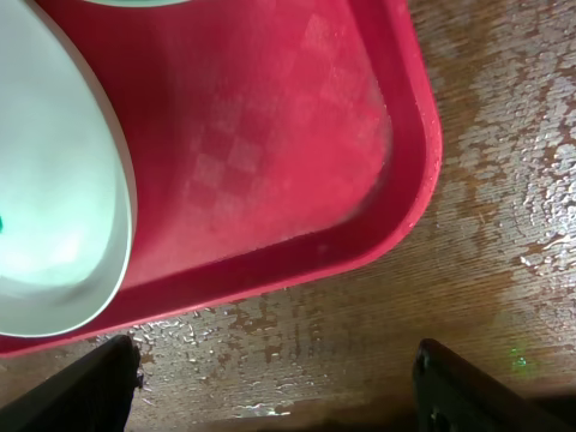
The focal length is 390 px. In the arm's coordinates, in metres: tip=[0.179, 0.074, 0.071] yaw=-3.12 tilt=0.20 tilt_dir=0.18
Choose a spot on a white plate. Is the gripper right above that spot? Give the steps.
White plate: pixel (0, 180)
Going straight down, the gripper lands at: (310, 216)
Gap right in the picture ≈ -0.150 m
Gap up in the picture ≈ 0.005 m
Picture right, in the arm's axes = (cos(yaw), sin(yaw)) = (cos(-3.12), sin(-3.12)) = (-1.000, -0.022)
Picture up, in the arm's axes = (-sin(yaw), cos(yaw)) = (0.022, -1.000)
Move = gap right × picture right + gap up × picture up = -0.150 × (-1.000, -0.022) + 0.005 × (0.022, -1.000) = (0.150, -0.002) m
New position = tip + move = (0.179, 0.074) + (0.150, -0.002) = (0.329, 0.072) m
Length of the move = √(0.150² + (-0.002)²) = 0.150 m
Lined up (within 0.02 m)? 0.150 ≥ 0.02, so no
